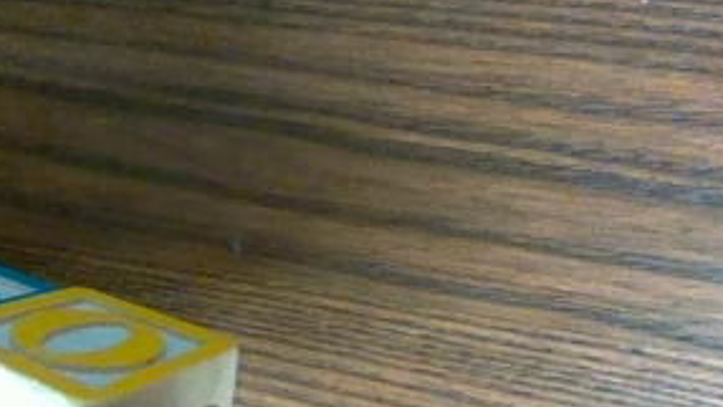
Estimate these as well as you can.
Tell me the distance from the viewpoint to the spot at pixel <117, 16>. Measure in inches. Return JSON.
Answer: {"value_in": 5}
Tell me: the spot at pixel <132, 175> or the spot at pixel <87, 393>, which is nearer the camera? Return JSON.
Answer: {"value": "spot at pixel <87, 393>"}
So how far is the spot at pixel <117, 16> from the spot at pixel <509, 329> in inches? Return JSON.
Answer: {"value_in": 3}
